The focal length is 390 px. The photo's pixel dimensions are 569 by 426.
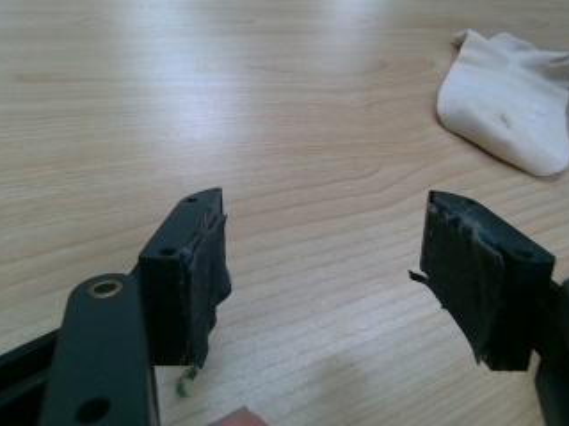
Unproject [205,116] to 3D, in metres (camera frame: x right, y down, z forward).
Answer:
(-0.038, -0.047, 0.187)

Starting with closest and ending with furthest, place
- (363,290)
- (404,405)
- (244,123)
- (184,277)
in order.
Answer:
(184,277) < (404,405) < (363,290) < (244,123)

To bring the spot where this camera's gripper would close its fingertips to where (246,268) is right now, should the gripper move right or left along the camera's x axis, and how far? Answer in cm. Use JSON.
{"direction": "left", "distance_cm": 2.4}

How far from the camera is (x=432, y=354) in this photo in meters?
0.127

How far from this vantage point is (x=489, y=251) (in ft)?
0.239

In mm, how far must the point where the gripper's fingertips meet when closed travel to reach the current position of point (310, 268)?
30

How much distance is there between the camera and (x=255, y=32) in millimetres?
255

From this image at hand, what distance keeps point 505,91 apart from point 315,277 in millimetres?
217

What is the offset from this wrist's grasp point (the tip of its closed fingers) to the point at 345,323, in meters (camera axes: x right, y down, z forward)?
(0.010, 0.030, 0.015)

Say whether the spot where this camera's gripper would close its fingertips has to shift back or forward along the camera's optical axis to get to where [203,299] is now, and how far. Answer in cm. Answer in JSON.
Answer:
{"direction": "back", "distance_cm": 3.6}

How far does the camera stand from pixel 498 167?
20.6 centimetres

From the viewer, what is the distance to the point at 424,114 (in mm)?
228

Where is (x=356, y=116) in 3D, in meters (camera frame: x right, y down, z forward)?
(0.040, -0.053, 0.212)

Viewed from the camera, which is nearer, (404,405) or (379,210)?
(404,405)

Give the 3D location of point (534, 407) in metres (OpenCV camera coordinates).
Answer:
(0.080, 0.062, 0.122)

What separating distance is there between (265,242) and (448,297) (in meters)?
0.072

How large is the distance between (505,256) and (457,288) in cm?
1.8

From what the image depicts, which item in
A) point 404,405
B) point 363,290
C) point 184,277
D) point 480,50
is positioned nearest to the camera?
point 184,277

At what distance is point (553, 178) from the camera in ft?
0.692

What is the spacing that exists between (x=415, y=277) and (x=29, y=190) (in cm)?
14.5

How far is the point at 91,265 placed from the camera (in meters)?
0.125

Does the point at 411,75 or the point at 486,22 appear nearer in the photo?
the point at 411,75

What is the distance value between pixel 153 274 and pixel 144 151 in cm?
10.8

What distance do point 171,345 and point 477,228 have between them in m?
0.065

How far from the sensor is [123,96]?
185 mm

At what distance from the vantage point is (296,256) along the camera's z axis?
0.143 m

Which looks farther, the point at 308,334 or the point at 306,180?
the point at 306,180
